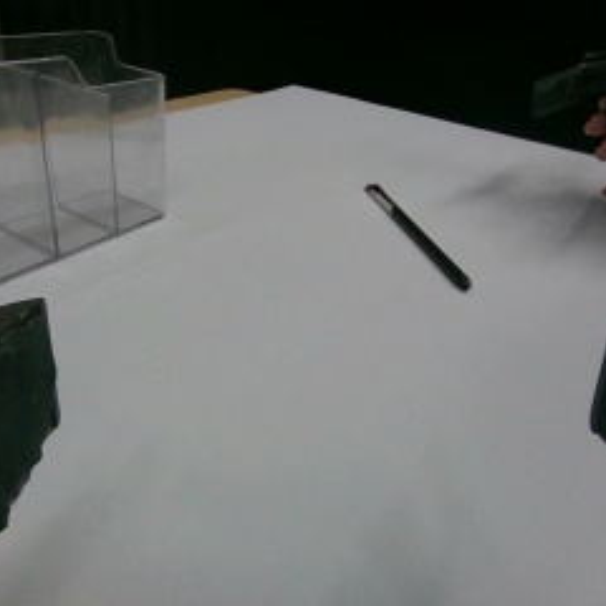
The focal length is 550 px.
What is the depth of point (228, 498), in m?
0.178
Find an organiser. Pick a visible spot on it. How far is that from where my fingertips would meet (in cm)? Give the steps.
Where the fingertips would meet: at (319, 339), depth ≈ 11.4 cm
Organiser: at (29, 119), depth ≈ 25.2 cm
Ahead = object depth - fingertip depth = 25.2 - 11.4 = 13.8 cm
Right of the fingertips ≈ -12.2 cm
Down from the fingertips ≈ -9.2 cm
Distance = √(ahead² + right² + down²) = √(13.8² + (-12.2)² + (-9.2)²) = 20.6 cm
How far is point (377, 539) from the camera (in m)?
0.170
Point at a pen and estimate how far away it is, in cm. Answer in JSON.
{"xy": [374, 190], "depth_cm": 42.0}
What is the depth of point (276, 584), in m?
0.155
